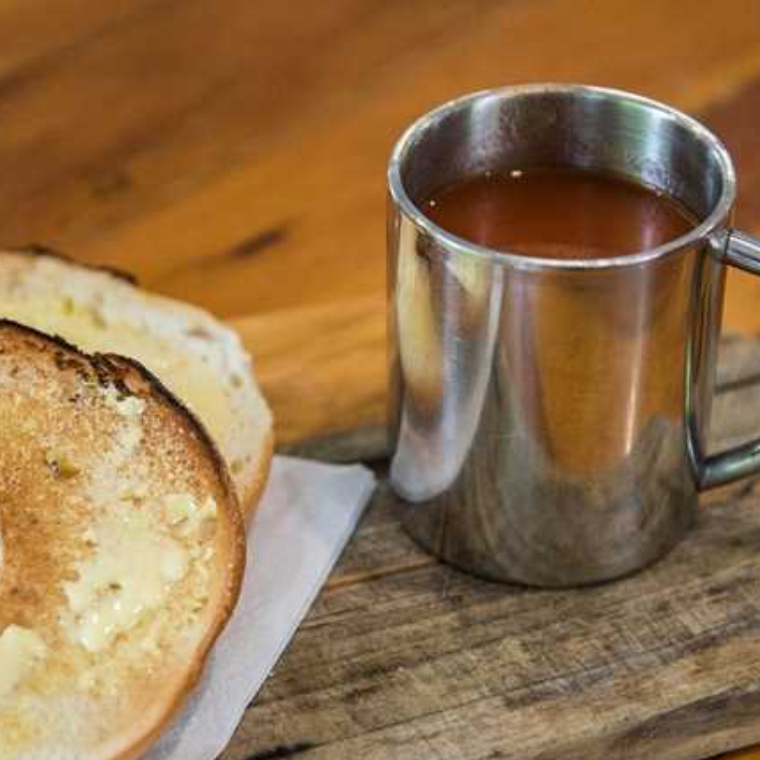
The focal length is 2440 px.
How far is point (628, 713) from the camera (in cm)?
49.8
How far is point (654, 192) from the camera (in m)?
0.528
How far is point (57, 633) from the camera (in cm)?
48.2
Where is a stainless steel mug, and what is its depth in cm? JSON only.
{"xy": [571, 344], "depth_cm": 49.6}
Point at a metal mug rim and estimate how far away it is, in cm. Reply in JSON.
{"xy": [555, 261], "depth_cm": 48.2}
